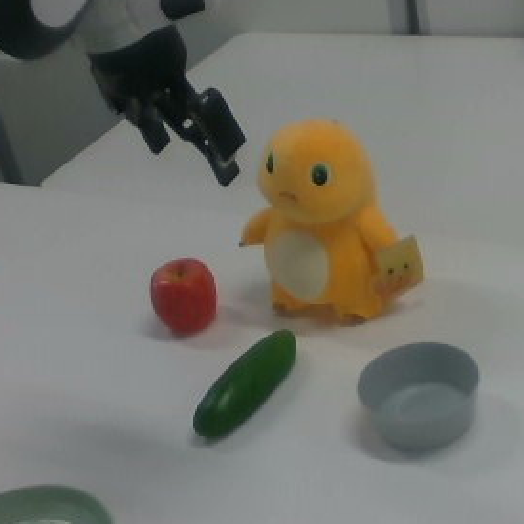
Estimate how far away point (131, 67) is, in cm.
91.1
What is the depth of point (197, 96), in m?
0.937
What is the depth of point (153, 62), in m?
0.915
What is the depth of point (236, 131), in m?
0.960
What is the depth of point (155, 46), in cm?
90.9
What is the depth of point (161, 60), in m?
0.919
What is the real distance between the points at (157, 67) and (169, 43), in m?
0.022
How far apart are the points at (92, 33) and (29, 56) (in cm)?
9.6
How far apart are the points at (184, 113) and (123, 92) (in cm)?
5.5
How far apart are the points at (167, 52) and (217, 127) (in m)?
0.071
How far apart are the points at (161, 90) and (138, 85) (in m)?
0.025
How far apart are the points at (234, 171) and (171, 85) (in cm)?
10.4
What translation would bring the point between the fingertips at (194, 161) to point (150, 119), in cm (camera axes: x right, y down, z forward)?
-4.0, -3.8, 0.0
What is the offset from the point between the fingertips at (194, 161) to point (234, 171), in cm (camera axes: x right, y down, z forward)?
3.9, 1.2, -3.9
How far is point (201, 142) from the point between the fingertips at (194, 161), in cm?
7.4
